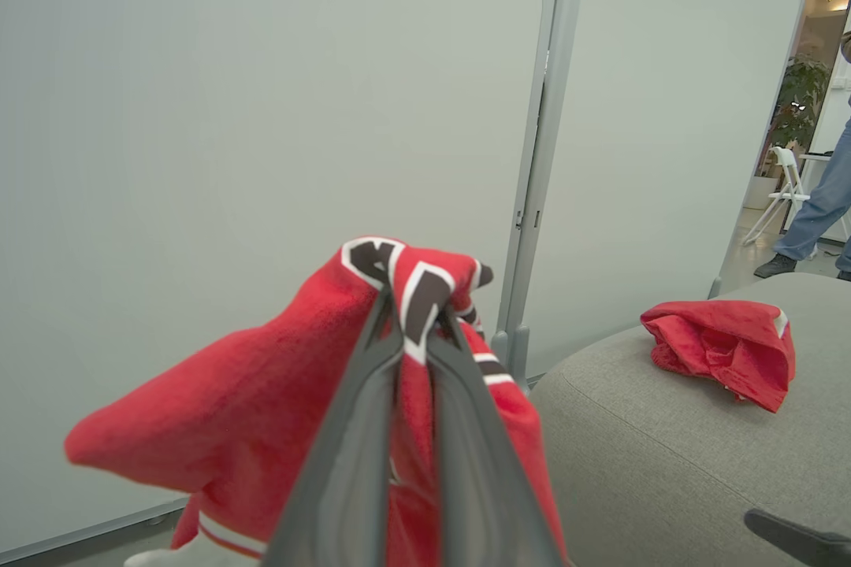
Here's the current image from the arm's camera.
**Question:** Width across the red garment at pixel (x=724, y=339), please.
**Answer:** I'd say 3.9 inches.

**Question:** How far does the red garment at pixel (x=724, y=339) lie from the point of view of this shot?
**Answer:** 18.0 inches or so.

